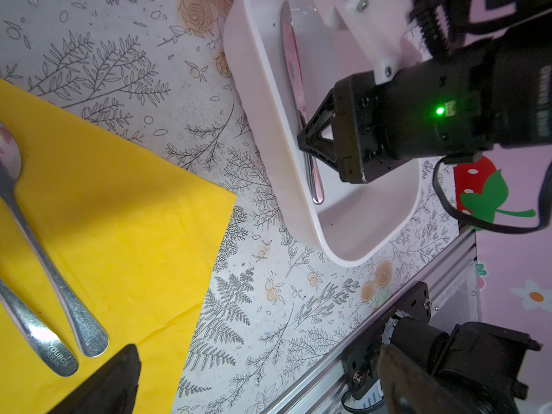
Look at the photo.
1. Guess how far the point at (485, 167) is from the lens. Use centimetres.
Approx. 48.5 cm.
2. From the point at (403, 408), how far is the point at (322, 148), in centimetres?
Approx. 20.0 cm.
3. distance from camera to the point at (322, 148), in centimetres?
Approx. 24.4 cm.
